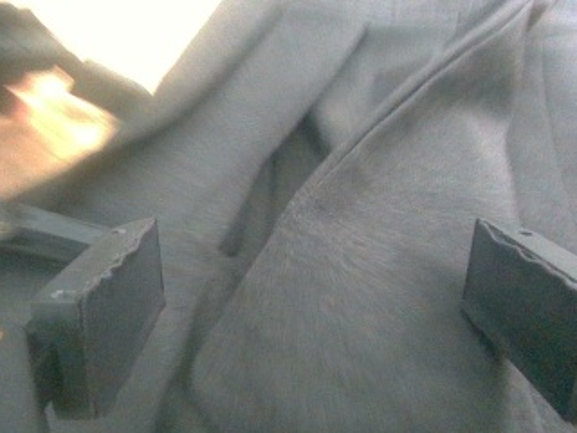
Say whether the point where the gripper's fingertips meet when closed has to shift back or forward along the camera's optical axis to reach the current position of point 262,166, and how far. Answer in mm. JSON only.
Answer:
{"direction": "forward", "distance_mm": 83}

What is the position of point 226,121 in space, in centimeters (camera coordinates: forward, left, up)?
(19.8, 3.2, 4.8)

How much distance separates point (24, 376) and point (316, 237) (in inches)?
4.12

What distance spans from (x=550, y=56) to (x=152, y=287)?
0.869 feet

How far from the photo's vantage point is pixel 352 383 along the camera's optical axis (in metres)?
0.104

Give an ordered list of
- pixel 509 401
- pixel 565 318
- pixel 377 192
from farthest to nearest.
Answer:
1. pixel 377 192
2. pixel 509 401
3. pixel 565 318

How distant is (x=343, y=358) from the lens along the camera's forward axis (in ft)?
0.362

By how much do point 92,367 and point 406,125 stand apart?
0.472 ft

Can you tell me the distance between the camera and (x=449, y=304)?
0.384 ft

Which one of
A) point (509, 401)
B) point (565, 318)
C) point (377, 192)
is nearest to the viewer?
point (565, 318)

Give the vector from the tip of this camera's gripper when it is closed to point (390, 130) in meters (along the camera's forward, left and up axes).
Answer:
(0.051, -0.036, 0.042)

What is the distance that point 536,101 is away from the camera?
224 millimetres

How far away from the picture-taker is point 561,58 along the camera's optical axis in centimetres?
23.6

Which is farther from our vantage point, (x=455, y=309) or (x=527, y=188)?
(x=527, y=188)

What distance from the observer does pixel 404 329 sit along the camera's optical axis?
114 millimetres

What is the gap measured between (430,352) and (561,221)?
126 millimetres

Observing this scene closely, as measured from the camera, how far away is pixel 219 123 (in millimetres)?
198

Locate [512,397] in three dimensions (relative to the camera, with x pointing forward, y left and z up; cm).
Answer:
(9.9, -5.6, -4.5)

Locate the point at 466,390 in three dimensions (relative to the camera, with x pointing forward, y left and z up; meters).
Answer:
(0.100, -0.045, -0.044)

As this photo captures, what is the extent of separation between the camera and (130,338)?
0.269 ft

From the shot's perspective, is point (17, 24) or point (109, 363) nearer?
point (109, 363)

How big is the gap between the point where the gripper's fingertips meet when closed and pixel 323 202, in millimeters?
45

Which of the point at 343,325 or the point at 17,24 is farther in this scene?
the point at 17,24

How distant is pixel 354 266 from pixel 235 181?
78mm

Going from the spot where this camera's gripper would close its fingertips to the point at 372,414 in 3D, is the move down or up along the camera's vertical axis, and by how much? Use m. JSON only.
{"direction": "down", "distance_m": 0.043}

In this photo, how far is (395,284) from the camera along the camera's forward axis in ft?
0.416
